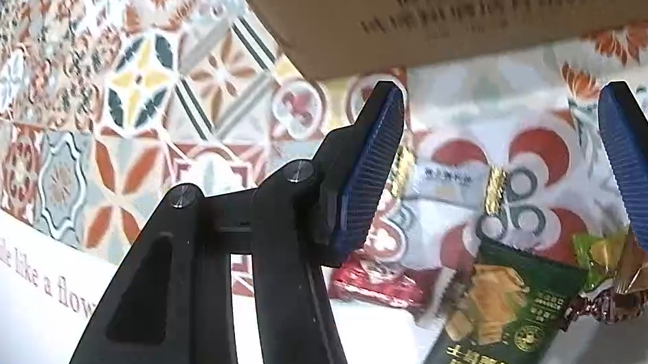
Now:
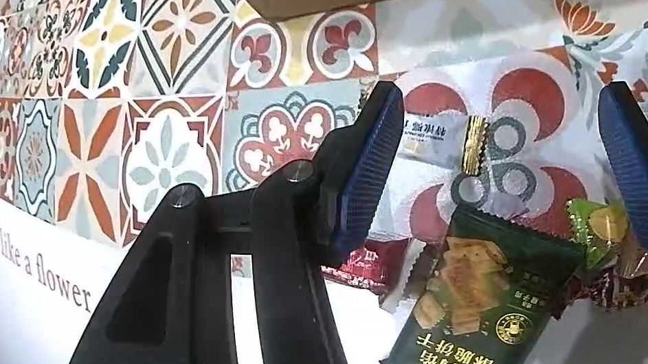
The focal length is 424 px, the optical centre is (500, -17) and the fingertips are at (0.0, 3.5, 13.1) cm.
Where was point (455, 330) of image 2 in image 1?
[481, 341]
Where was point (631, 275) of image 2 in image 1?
[625, 292]
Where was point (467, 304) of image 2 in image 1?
[491, 318]
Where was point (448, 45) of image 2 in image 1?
[470, 107]
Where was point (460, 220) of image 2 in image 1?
[485, 250]
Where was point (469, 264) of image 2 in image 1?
[493, 285]
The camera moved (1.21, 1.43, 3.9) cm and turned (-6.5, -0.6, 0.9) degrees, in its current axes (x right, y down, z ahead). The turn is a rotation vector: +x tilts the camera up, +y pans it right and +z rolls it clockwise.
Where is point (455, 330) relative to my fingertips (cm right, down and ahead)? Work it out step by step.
Same point in image 1: (481, 341)
Lens distortion: too large to triangulate
Depth: about 11.9 cm
Right of the camera: about -1.7 cm
Down from the camera: about 13.1 cm
Offset = (right, down, depth) - fingertips = (-1.7, 13.1, 11.9) - (0.0, 3.5, 13.1) = (-1.7, 9.6, -1.2) cm
Between the fingers? no
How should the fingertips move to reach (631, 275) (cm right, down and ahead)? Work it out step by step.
Same point in image 1: (625, 292)
Lens distortion: too large to triangulate
Depth: about 11.7 cm
Right of the camera: about 4.6 cm
Down from the camera: about 10.2 cm
Offset = (right, down, depth) - fingertips = (4.6, 10.2, 11.7) - (0.0, 3.5, 13.1) = (4.6, 6.7, -1.4) cm
Between the fingers? no
